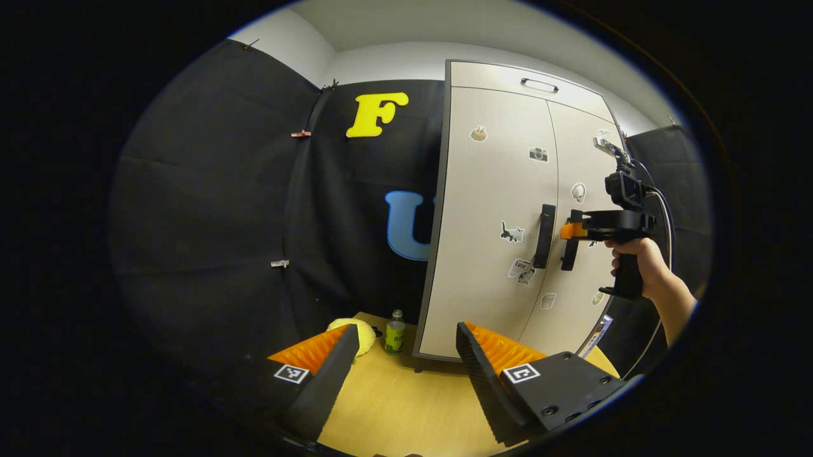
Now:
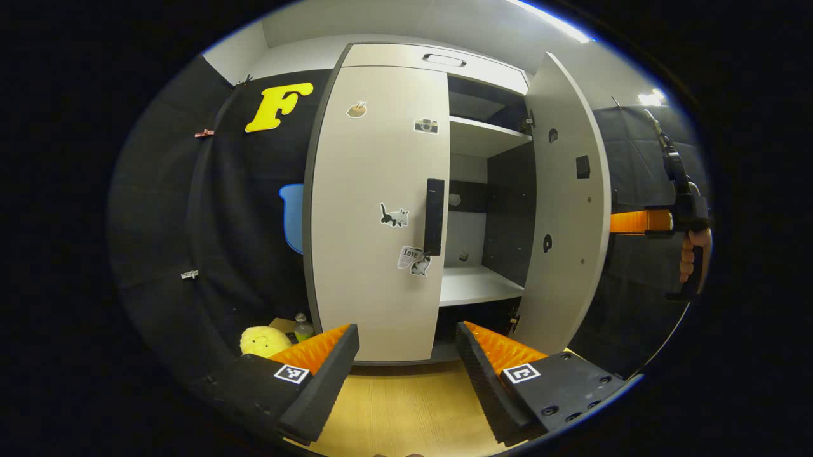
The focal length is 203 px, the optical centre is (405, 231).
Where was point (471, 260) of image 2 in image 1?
hidden
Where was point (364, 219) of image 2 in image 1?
[486, 233]
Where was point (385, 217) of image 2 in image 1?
[504, 233]
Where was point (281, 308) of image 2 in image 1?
[369, 303]
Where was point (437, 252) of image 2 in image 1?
[543, 266]
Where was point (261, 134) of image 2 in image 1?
[363, 140]
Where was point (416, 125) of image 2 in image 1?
[531, 154]
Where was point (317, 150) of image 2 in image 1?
[446, 169]
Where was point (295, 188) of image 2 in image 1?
[401, 194]
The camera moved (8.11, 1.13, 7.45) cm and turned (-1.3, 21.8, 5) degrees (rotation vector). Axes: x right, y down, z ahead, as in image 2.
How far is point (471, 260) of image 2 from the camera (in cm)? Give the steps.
Same point in image 1: hidden, so can't triangulate
Depth: about 70.6 cm
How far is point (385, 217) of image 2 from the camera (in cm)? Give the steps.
Same point in image 1: (504, 233)
Lens distortion: too large to triangulate
Depth: about 35.4 cm
